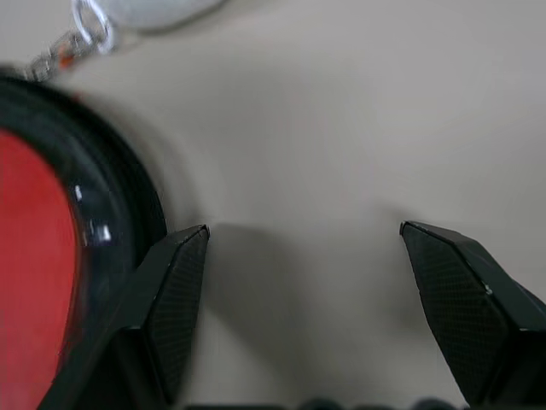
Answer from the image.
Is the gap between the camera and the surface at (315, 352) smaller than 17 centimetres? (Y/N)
Y.
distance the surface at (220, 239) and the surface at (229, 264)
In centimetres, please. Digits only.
0.9
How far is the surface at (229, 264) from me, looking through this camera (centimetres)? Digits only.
11.0
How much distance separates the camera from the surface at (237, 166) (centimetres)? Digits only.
12.2
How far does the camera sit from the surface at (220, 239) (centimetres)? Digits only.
11.3
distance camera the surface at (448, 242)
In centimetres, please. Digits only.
7.8
